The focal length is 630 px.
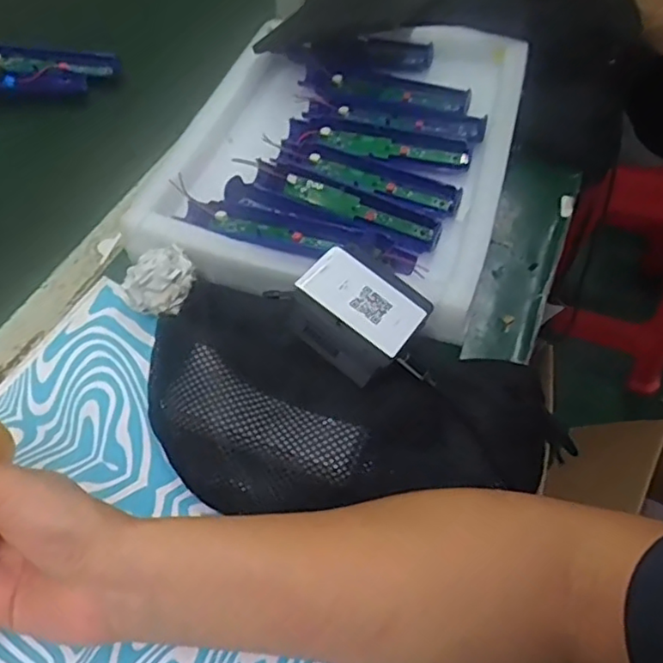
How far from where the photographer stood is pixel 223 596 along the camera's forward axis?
30.8cm

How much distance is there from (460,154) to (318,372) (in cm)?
26.6

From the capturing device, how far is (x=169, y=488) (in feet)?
1.356

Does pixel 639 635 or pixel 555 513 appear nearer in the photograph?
pixel 639 635

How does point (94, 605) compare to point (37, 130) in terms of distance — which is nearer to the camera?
point (94, 605)

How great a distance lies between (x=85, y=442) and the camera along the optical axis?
1.425 feet

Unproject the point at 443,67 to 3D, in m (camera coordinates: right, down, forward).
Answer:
(0.110, -0.260, 0.618)

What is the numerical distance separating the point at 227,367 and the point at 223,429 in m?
0.041

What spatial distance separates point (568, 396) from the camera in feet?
4.732

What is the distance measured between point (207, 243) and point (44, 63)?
1.269ft

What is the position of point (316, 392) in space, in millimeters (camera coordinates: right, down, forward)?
(-10, 42, 429)

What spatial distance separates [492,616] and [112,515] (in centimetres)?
19.8

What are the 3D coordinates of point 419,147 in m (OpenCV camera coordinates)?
(0.080, -0.168, 0.574)

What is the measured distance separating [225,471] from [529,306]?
273mm

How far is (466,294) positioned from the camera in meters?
0.465

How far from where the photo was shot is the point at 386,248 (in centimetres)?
49.2

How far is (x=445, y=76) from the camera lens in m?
0.605

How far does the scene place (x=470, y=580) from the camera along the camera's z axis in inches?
12.46

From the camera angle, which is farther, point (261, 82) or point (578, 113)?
point (578, 113)

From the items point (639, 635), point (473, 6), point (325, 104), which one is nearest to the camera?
point (639, 635)

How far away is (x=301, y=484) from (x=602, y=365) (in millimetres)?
1147

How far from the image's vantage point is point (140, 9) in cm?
87.5

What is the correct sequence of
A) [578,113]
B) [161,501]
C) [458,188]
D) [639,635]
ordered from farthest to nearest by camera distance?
1. [578,113]
2. [458,188]
3. [161,501]
4. [639,635]
